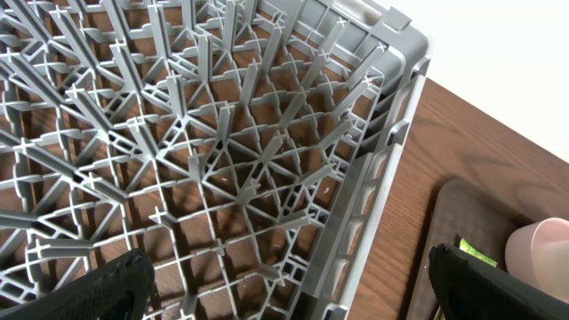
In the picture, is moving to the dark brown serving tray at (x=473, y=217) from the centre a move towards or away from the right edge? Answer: towards
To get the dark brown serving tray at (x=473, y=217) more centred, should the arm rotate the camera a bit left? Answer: no
